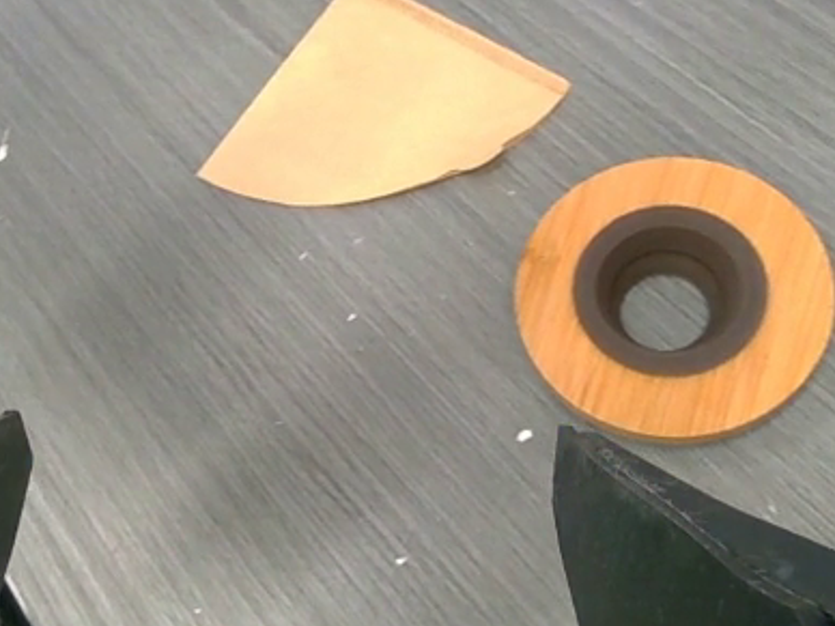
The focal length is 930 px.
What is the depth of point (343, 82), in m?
0.399
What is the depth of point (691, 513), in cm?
10.4
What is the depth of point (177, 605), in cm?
34.7
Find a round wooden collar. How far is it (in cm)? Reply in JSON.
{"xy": [674, 216], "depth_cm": 31.4}
